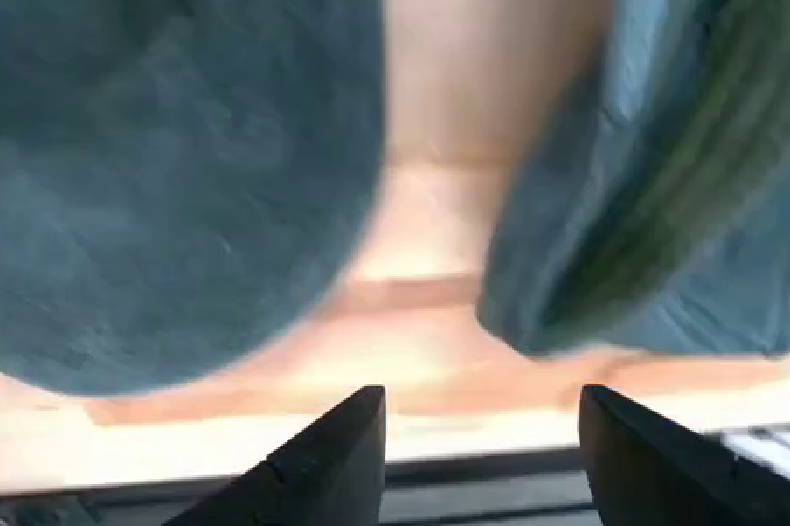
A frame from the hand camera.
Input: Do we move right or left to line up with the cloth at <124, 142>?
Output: Easy: left.
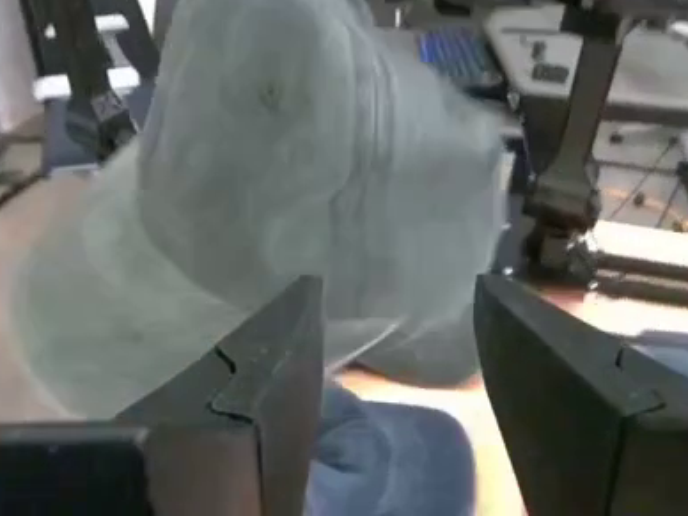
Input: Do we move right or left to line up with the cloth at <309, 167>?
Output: Easy: left.
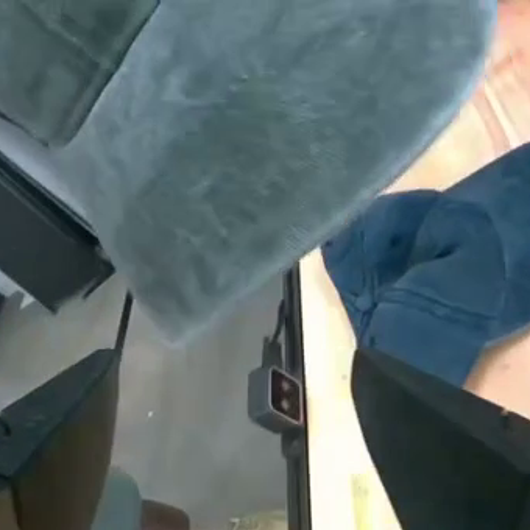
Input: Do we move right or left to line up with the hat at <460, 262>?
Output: Easy: right.
